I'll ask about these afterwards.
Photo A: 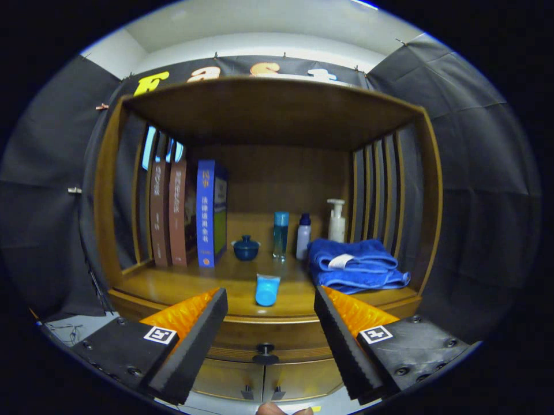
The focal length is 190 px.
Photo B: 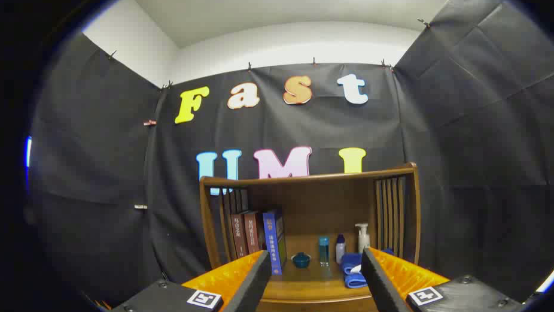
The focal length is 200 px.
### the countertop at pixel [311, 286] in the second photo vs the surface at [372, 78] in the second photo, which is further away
The surface at [372, 78] in the second photo

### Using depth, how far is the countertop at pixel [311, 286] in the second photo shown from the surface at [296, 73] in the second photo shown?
Approximately 1486 mm

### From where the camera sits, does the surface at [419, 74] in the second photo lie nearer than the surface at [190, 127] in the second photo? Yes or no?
Yes

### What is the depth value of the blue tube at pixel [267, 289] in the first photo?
Approximately 253 mm

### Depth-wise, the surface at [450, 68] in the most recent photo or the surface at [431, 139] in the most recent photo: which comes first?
The surface at [450, 68] in the most recent photo

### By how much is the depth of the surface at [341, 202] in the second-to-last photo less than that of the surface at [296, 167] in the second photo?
649 mm

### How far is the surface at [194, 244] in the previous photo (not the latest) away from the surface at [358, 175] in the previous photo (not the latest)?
Approximately 513 mm

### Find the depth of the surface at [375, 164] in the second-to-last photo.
Approximately 429 mm

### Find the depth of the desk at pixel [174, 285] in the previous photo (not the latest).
Approximately 272 mm

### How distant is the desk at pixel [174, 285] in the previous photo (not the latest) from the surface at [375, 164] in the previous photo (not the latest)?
Approximately 539 mm

